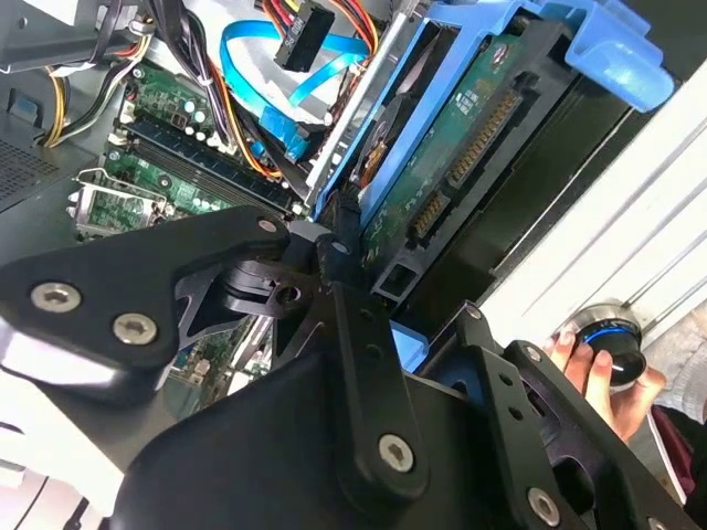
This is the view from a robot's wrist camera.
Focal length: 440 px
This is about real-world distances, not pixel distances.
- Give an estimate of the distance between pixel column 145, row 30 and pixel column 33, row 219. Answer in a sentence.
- distance from pixel column 145, row 30 to pixel column 33, row 219 is roughly 15.5 cm
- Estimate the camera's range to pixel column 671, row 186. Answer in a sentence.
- The distance from the camera to pixel column 671, row 186 is 36.3 cm.
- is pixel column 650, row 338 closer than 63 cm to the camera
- yes
